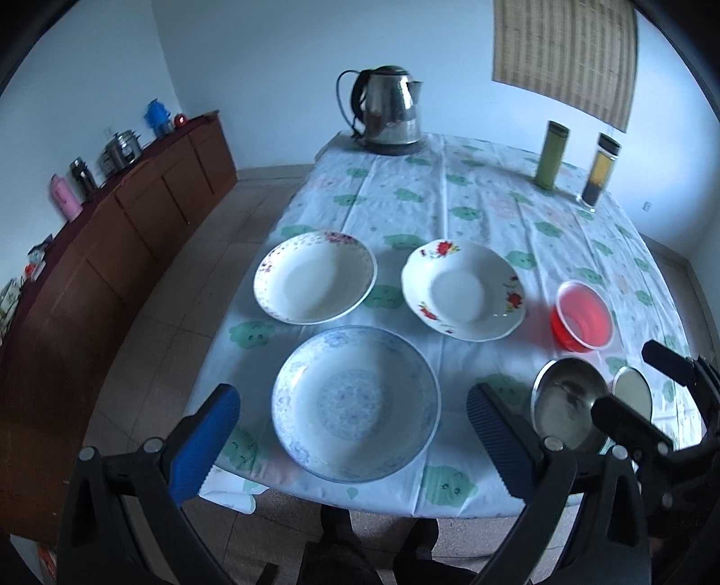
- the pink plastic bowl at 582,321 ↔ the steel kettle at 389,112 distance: 632 mm
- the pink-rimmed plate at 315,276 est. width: 177 mm
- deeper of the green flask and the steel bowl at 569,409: the green flask
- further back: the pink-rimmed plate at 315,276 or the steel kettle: the steel kettle
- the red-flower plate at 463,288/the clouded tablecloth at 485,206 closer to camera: the red-flower plate
